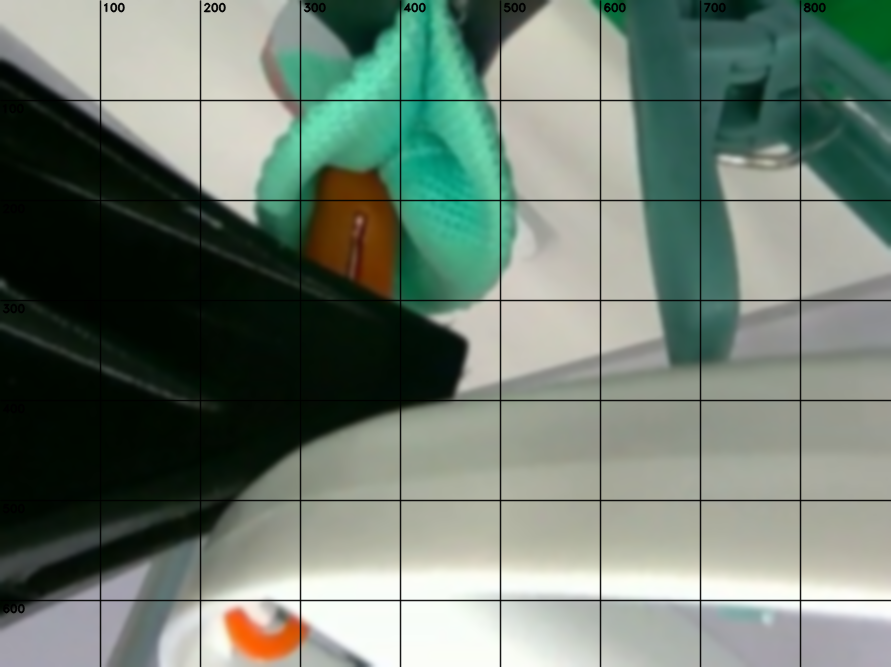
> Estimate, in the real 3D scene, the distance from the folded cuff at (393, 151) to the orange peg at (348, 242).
About 0.6 inches
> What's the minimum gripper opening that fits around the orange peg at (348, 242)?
About 0.5 inches
